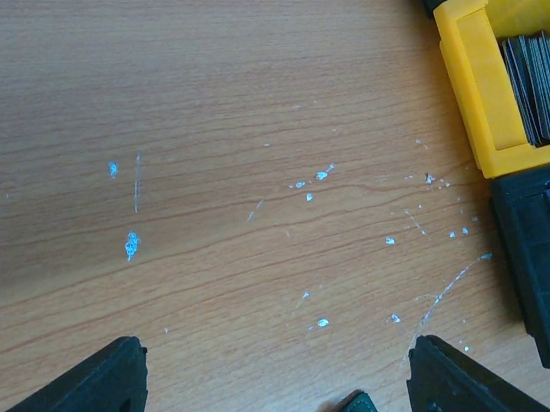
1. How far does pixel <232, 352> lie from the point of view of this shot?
approximately 19.2 cm
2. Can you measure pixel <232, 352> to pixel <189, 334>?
approximately 2.4 cm
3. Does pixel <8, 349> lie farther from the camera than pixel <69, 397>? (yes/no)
yes
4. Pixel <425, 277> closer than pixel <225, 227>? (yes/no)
no
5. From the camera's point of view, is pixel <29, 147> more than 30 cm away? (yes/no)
no
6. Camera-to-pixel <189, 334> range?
approximately 18.7 cm
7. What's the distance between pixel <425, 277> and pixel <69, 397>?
approximately 22.5 cm
